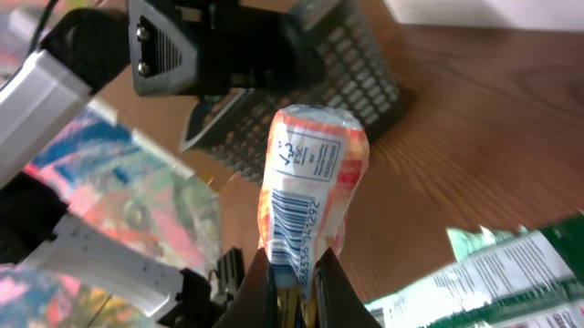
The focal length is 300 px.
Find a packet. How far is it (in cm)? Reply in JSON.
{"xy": [317, 158], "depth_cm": 7.2}
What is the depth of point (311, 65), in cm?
19.7
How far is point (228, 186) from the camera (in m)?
1.022
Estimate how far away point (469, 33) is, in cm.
64.6
